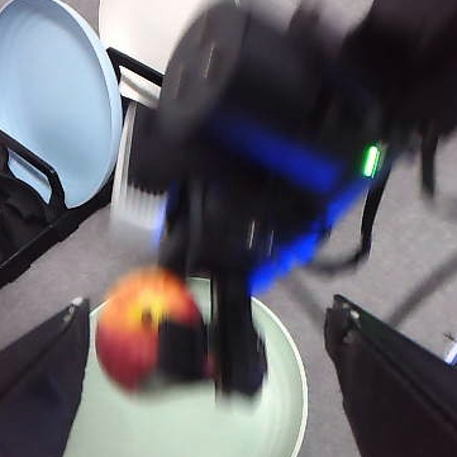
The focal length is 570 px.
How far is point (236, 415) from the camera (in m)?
0.44
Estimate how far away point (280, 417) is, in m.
0.43
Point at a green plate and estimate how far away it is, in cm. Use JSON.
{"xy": [179, 446], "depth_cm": 43.1}
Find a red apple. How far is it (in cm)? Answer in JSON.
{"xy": [151, 295], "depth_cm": 25.1}
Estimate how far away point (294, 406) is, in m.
0.43
